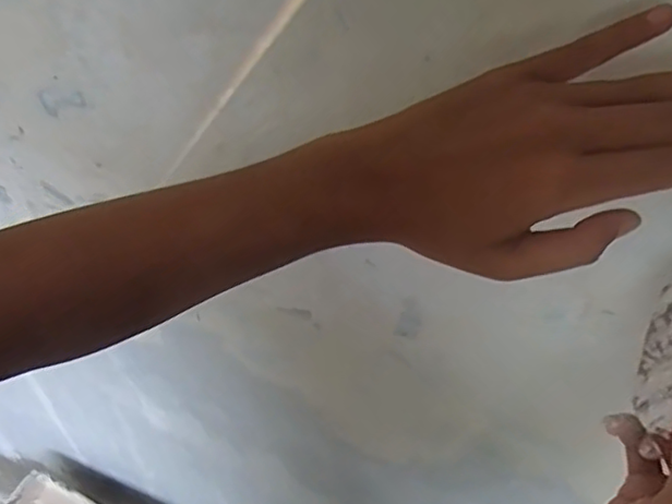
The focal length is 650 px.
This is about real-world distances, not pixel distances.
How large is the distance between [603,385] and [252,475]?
0.50 metres

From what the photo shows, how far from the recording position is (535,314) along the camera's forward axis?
467mm

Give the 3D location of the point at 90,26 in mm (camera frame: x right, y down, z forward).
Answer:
(-161, -146, 418)

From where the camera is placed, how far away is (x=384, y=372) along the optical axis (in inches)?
21.97

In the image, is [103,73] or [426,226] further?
[103,73]

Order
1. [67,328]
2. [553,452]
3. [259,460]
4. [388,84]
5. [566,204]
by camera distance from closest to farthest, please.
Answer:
[566,204]
[67,328]
[388,84]
[553,452]
[259,460]

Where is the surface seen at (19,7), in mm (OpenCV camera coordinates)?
(-213, -164, 427)

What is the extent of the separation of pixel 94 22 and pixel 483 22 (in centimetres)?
24.3

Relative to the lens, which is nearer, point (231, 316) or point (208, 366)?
point (231, 316)

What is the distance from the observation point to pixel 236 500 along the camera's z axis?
91.3 cm

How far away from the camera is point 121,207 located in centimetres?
31.0

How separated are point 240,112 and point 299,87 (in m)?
0.05

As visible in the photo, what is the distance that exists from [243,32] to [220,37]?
1.7cm

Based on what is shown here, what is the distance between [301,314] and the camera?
0.55 metres

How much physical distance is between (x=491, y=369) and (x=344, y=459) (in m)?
0.25

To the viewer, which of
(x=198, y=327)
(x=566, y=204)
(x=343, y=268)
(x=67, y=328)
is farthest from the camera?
(x=198, y=327)

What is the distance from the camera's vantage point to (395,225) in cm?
29.5

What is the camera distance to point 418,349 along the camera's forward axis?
1.729 feet

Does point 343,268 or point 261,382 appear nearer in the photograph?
point 343,268

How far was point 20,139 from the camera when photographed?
522 mm

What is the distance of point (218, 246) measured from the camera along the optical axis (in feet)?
1.01

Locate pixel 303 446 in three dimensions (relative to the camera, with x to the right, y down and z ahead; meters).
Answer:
(-0.037, 0.217, 0.713)

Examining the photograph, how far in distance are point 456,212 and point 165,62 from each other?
241mm
